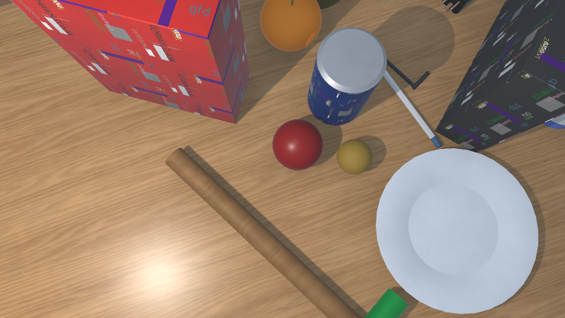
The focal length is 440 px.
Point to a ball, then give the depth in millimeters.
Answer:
(297, 144), 455 millimeters

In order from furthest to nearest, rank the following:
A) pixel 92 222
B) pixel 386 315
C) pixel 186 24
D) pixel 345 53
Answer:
pixel 92 222, pixel 386 315, pixel 345 53, pixel 186 24

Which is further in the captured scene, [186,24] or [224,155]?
[224,155]

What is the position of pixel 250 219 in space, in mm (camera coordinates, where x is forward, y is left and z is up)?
(472, 35, -65)

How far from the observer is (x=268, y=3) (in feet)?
1.587

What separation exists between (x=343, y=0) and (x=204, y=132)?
24.1 cm

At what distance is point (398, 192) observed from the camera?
0.492 meters

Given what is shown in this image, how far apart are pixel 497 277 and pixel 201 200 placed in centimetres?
34.0

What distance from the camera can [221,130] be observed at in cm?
51.4

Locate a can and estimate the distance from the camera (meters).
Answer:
[345, 74], 0.401 meters

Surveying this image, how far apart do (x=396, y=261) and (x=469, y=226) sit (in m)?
0.096

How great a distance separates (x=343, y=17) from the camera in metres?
0.544

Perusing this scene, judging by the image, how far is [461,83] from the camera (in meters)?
0.526

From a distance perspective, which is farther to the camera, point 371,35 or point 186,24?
point 371,35

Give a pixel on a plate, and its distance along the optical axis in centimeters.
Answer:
(457,231), 49.3 centimeters

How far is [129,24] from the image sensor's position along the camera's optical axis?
1.018 ft

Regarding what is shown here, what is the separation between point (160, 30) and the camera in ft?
1.006

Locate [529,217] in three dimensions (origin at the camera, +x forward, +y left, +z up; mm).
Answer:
(488, -277, -66)

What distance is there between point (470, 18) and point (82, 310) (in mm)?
573

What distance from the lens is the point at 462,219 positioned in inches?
19.52

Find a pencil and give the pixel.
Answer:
(412, 110)
